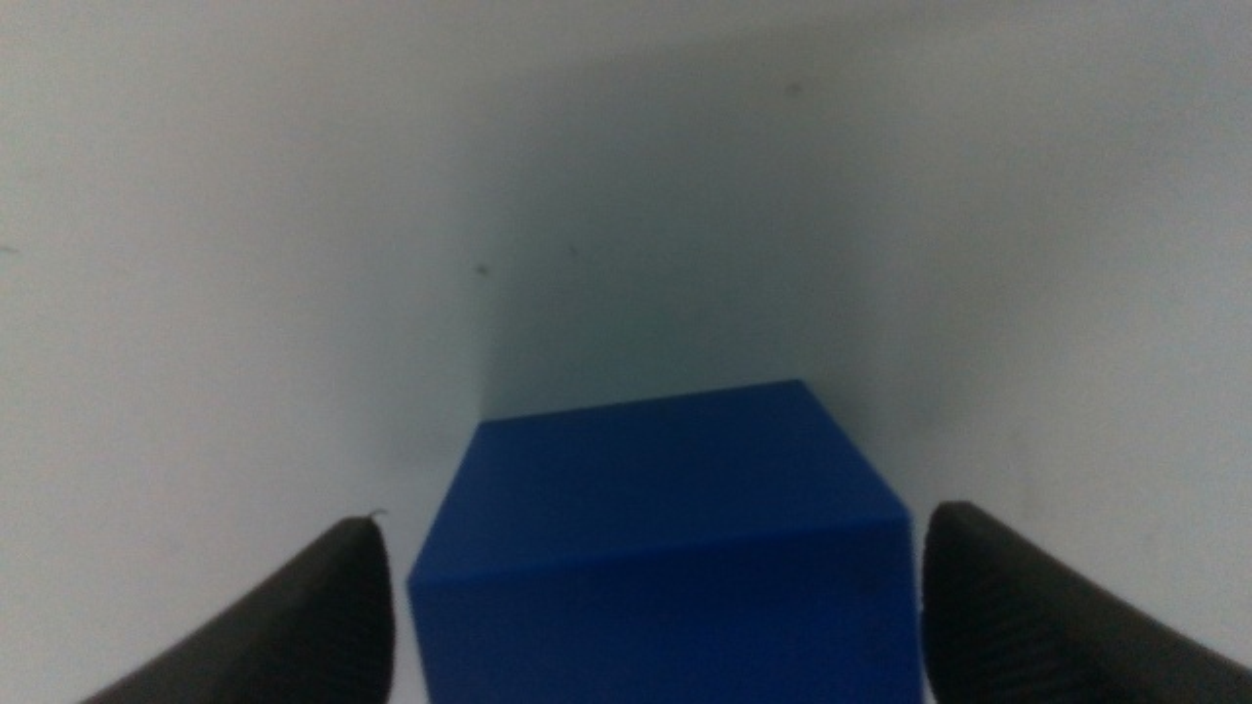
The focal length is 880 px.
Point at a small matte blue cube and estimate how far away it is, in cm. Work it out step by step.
Location: (668, 556)
Edges: (427, 542), (908, 542)
Size in the image = 908 - 427 = 481 px
True size ≈ 5.8 cm
Distance = focal length × true size / size in the image = 880 × 5.8 / 481 = 10.6 cm
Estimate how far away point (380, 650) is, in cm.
11.6
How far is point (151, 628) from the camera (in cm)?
15.5
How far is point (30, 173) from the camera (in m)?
0.140
